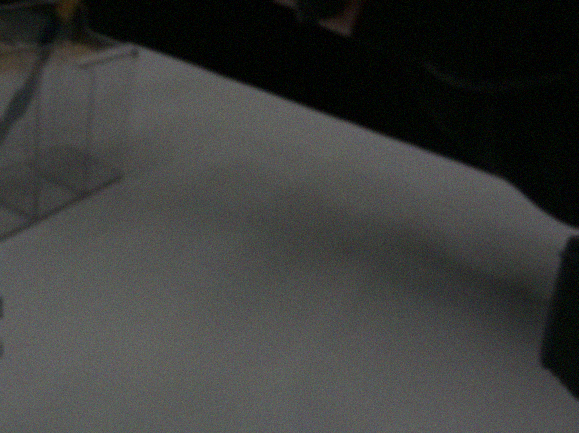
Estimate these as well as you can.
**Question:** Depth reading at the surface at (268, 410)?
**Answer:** 24 centimetres

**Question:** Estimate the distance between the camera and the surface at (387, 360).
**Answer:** 29 centimetres

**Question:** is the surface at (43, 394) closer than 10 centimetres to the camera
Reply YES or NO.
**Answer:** NO

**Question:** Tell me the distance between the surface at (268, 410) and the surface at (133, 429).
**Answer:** 6 centimetres

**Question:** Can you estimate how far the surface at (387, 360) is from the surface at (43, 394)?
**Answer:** 16 centimetres

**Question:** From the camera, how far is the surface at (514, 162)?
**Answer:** 31 centimetres

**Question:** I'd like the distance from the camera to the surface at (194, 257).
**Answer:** 32 centimetres

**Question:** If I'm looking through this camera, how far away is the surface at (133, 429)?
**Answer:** 22 centimetres

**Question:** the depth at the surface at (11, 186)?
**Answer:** 28 centimetres

